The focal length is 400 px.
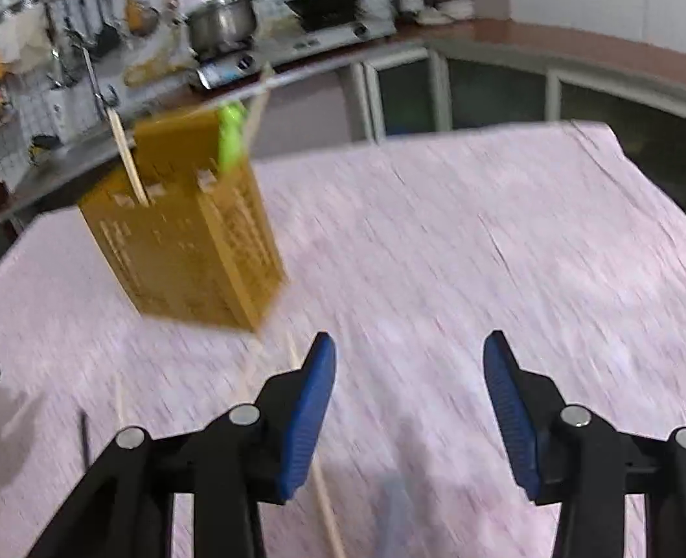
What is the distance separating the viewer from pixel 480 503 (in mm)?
190

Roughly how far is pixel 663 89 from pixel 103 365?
3.693 feet

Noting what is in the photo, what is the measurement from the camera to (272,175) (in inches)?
21.23

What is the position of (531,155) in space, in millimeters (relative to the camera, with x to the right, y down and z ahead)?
(238, -155, 449)

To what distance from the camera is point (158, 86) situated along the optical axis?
1.33m

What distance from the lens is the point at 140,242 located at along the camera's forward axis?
292 mm

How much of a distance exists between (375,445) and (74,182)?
44.73 inches

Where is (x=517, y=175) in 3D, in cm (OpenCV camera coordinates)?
(20.3, -12.0, 42.2)

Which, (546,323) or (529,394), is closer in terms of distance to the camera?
(529,394)

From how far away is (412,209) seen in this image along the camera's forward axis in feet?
1.35

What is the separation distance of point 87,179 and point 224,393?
101.8 cm

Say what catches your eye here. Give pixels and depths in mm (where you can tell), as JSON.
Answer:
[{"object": "pale blue utensil", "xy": [389, 555], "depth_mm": 180}, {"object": "loose chopstick", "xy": [333, 533], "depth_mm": 197}, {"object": "pink cloth", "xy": [503, 251], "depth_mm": 335}, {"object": "green handle", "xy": [230, 137], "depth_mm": 284}, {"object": "dark thin utensil", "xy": [83, 435]}]

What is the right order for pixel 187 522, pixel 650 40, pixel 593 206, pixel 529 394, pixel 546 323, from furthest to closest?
pixel 650 40
pixel 593 206
pixel 546 323
pixel 187 522
pixel 529 394

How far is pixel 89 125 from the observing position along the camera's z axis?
1256 millimetres

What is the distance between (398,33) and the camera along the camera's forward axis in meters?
1.35

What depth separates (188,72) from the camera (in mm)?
1184

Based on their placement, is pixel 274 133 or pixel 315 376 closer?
pixel 315 376

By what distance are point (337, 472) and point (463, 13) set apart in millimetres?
1917
